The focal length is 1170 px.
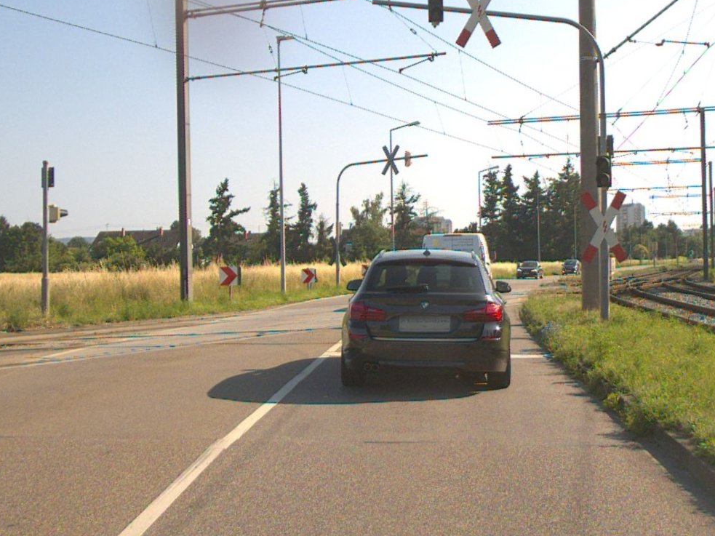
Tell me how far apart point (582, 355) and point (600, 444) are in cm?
541

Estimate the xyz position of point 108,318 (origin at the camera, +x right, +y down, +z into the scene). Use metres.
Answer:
(-5.64, 1.07, 27.06)

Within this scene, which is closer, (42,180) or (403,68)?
(42,180)

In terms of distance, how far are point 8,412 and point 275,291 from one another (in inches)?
1210

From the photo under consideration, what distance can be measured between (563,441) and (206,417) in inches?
128

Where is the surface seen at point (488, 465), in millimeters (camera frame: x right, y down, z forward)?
(916, 1308, 8194)

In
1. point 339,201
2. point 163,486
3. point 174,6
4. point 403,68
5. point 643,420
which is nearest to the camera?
point 163,486

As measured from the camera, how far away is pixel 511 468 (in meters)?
8.12

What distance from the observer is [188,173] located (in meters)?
30.8

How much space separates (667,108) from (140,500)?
46817 millimetres

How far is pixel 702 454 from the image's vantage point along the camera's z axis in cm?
797

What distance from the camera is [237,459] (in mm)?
8501

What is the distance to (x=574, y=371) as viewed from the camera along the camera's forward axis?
46.7ft

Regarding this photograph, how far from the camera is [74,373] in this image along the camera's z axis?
46.1 feet

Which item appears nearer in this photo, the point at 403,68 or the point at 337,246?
the point at 403,68

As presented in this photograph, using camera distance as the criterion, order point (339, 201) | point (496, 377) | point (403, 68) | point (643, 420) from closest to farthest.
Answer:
point (643, 420) → point (496, 377) → point (403, 68) → point (339, 201)

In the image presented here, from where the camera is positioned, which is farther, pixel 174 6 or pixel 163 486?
pixel 174 6

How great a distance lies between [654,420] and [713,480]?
193 cm

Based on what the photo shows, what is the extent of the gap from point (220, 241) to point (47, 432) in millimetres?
23225

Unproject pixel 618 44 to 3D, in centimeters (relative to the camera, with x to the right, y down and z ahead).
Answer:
(551, -448, 2440)

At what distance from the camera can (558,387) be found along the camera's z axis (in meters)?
12.8

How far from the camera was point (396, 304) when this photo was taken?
38.9ft

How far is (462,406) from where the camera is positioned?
11.3 m
